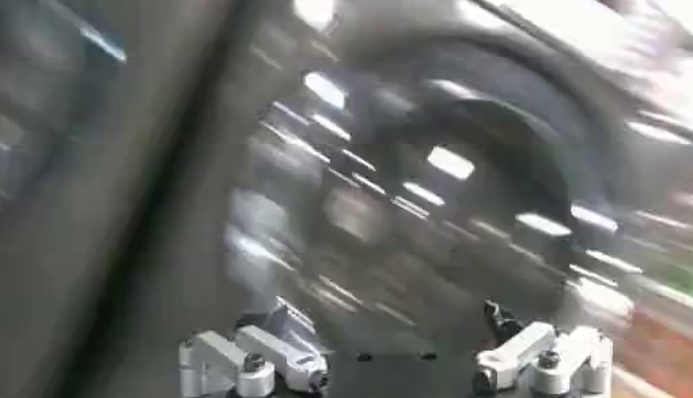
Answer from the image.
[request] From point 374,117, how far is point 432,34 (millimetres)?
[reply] 140
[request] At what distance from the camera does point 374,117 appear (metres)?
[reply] 0.654
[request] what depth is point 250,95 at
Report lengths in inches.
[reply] 23.2
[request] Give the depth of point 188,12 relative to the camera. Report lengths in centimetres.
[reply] 58.2
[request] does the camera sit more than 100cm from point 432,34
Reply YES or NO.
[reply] NO
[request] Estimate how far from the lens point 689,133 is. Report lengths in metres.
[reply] 0.652
